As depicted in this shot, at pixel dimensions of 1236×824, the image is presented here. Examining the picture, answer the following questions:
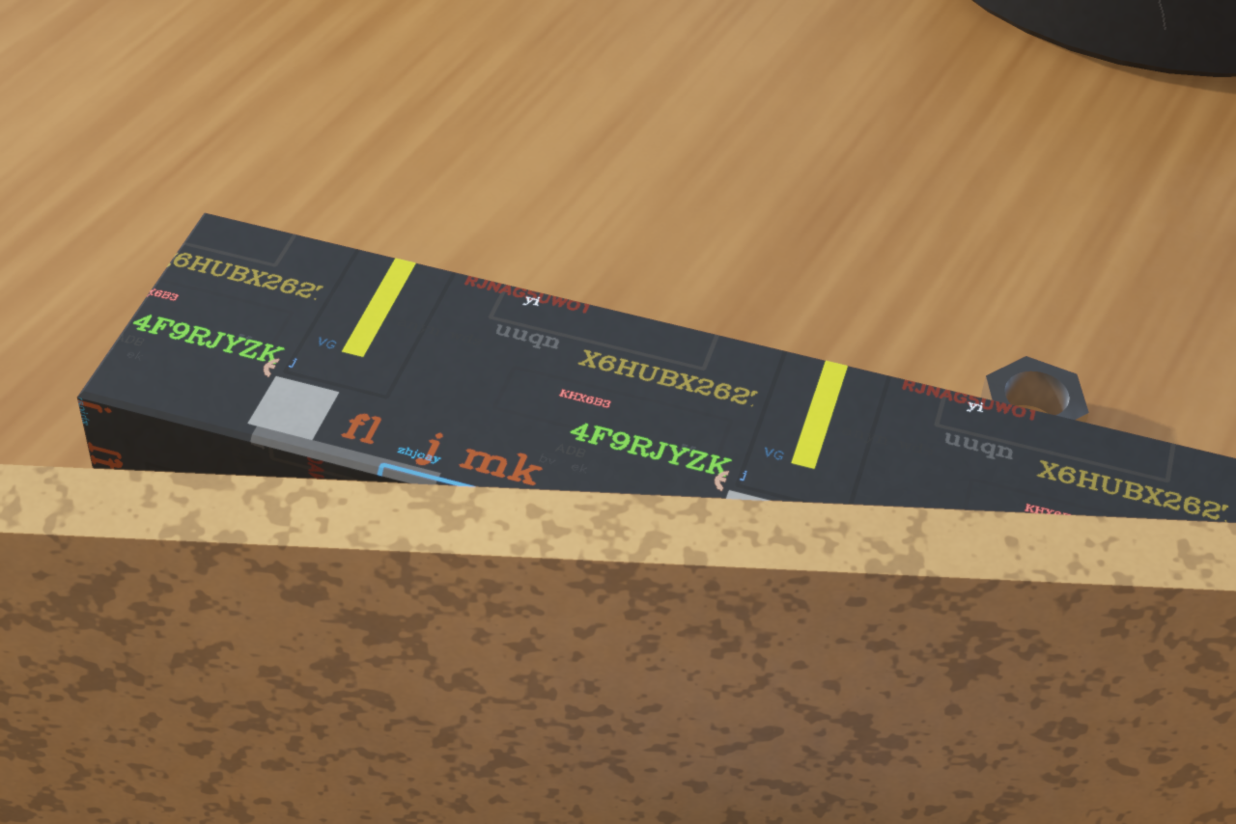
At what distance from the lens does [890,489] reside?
0.293 metres

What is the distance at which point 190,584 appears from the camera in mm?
238

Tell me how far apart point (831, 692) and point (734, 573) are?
0.026 meters

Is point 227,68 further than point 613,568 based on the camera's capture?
Yes

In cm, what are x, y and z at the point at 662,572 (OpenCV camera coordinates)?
(0.5, 1.8, 23.4)

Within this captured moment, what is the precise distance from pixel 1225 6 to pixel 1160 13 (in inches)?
0.50

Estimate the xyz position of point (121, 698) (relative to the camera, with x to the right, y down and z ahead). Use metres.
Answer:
(-0.062, 0.036, 0.255)

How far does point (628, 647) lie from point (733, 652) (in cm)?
1.3

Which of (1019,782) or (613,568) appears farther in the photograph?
(1019,782)

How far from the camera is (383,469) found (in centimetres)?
29.2

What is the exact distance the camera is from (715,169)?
1.312 feet

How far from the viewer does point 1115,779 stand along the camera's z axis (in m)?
0.261

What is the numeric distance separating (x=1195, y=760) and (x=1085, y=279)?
14.2 cm

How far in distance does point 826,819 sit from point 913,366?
4.54 inches

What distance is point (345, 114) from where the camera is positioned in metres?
0.407

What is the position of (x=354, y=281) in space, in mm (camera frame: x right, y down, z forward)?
(-41, -20, 318)

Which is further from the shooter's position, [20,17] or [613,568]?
[20,17]

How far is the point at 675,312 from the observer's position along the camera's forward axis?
0.371m

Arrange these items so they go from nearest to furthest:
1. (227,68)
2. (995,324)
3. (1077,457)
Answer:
(1077,457) → (995,324) → (227,68)

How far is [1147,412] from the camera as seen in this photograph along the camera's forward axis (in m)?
0.358

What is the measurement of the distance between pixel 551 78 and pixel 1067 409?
0.133 meters

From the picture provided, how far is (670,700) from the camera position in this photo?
252 millimetres

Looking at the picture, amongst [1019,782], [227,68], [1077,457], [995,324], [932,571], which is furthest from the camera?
[227,68]
